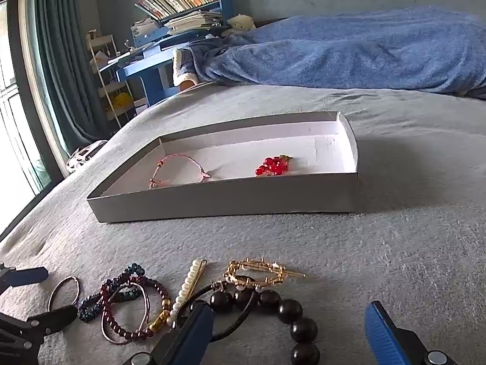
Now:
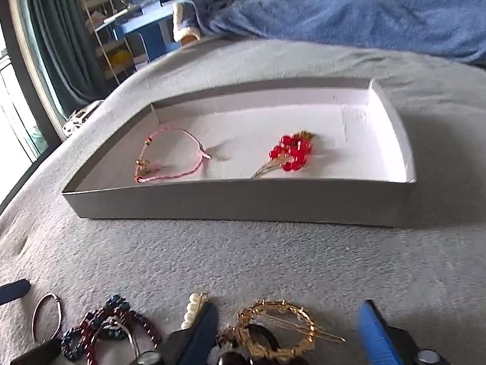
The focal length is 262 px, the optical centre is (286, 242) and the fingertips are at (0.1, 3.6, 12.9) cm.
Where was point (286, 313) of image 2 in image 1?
[264, 268]
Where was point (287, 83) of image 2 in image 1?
[271, 118]
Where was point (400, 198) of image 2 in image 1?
[351, 189]
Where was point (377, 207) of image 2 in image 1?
[333, 196]
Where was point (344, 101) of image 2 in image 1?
[318, 132]
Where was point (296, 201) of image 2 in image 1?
[272, 194]
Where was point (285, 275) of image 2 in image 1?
[265, 245]
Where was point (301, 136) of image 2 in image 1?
[280, 158]
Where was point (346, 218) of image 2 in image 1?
[311, 207]
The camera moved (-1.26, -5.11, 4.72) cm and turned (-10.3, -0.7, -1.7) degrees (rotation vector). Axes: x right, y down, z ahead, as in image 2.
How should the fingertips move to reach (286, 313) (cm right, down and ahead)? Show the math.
In image 1: (264, 268)
Lens distortion: small
Corrected for the turn = (264, 268) rotated by (10.3, 0.7, 1.7) degrees = (267, 220)
Disparity in y = 220 - 313 = -93 px
Pixels from centre = 220 - 242 = -22 px
Depth = (focal length * move down - pixels from centre * move ahead) / disparity = (262 * (-5.11) - (-22) * 4.72) / (-93) = (-1338.82 - (-103.84)) / (-93) = -1234.98 / (-93) = 13.3 cm
Right of the camera = (x - centre x) * depth / focal length = (286 - 286) * 13.3 / 262 = 0.0 cm
Down from the camera = (y - centre y) * depth / focal length = (313 - 242) * 13.3 / 262 = 3.6 cm
Offset = (right, down, depth) - fingertips = (0.0, 3.6, 13.3) - (0.1, 3.6, 12.9) = (-0.1, 0.0, 0.4) cm
Would the fingertips close on that exact spot? yes
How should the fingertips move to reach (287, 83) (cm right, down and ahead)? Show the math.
In image 1: (271, 118)
Lens distortion: too large to triangulate
Depth by eye: about 25.9 cm
Right of the camera: about 0.1 cm
Down from the camera: about -18.1 cm
Offset = (right, down, depth) - fingertips = (0.1, -18.1, 25.9) - (0.1, 3.6, 12.9) = (0.0, -21.7, 13.0) cm
Would the fingertips close on that exact spot? no
